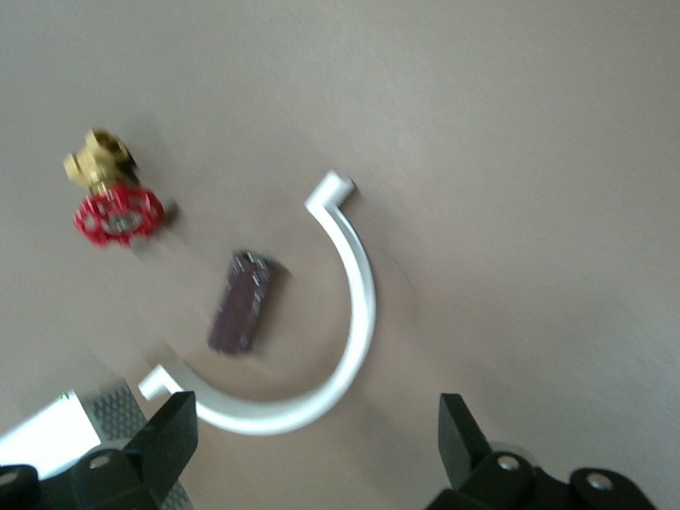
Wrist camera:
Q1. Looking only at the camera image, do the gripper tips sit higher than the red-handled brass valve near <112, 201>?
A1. No

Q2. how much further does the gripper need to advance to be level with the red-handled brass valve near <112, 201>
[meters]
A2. Around 0.089 meters

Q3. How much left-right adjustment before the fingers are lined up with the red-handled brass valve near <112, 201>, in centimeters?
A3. 12.9 centimeters to the left

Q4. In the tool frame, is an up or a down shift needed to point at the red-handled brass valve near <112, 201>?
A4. Up

